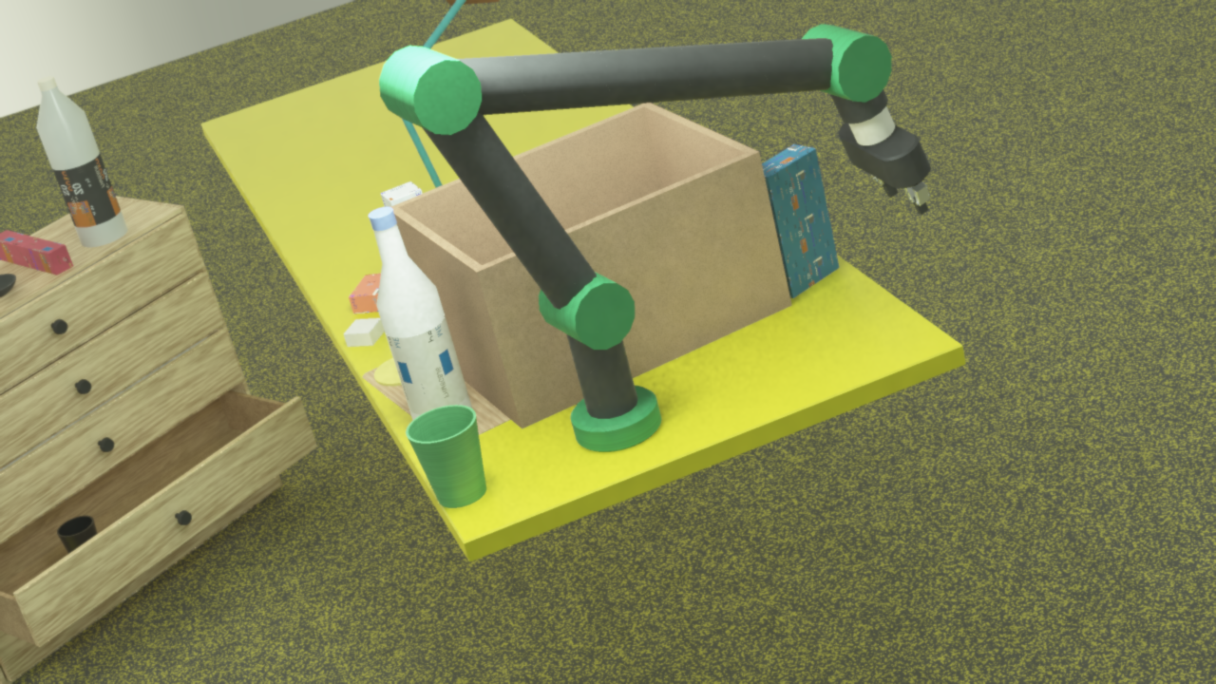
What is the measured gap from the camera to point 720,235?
254.5 centimetres

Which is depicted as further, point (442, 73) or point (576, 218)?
point (576, 218)

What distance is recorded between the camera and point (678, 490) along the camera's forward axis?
3660 millimetres

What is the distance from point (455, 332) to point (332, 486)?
4.758ft

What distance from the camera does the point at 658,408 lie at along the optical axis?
2429mm

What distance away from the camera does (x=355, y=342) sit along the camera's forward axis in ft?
9.268

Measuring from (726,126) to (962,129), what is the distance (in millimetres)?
658

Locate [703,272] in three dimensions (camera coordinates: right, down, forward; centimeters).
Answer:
(12.1, -8.8, 255.1)

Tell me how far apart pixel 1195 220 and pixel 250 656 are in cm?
208.2

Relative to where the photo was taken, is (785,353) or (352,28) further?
(352,28)

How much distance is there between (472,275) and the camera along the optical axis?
2426 mm

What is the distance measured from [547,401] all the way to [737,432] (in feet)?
0.870

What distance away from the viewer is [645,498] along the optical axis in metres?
3.663

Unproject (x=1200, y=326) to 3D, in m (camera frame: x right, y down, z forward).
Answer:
(1.099, -0.029, 3.749)

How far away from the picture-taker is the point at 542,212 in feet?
7.446

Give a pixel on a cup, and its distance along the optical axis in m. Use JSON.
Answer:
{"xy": [449, 454], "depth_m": 2.325}

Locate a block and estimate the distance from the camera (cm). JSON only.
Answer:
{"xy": [364, 332], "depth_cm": 281.2}

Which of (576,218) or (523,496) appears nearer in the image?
(523,496)

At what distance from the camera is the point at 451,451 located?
7.623 ft
